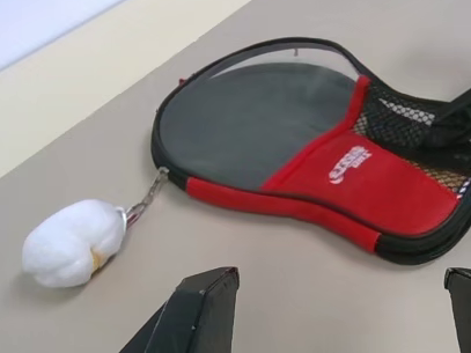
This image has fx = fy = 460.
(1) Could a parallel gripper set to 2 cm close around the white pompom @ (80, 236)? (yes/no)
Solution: No.
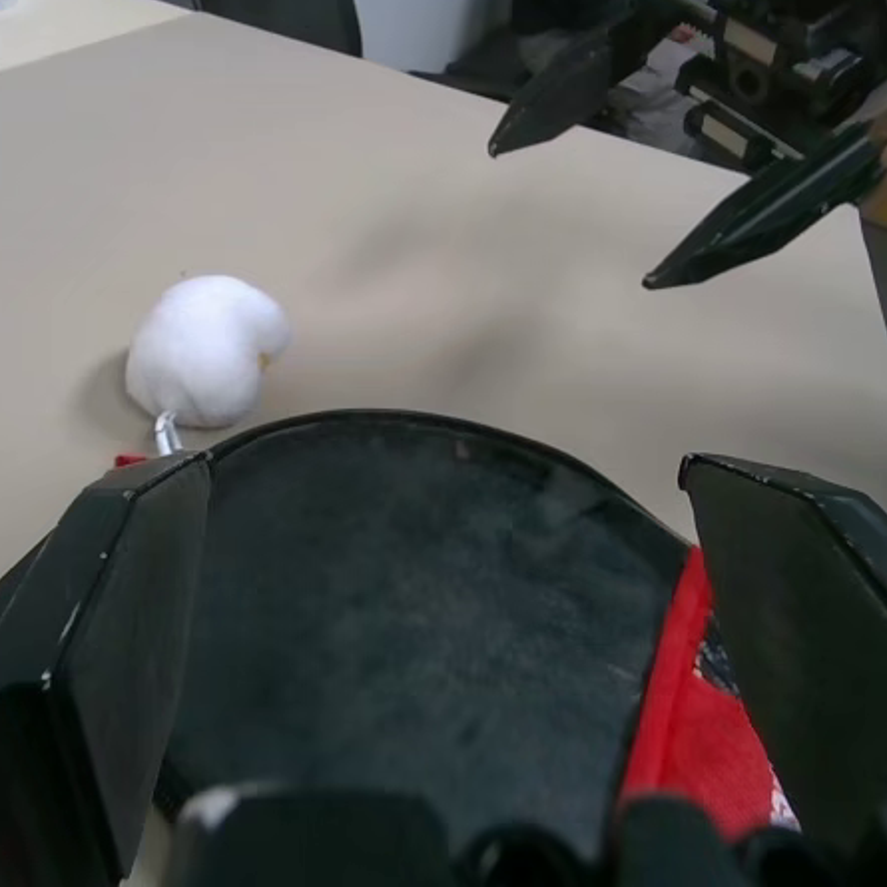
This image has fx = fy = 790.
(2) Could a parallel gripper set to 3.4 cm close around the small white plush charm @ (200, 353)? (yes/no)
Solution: No.
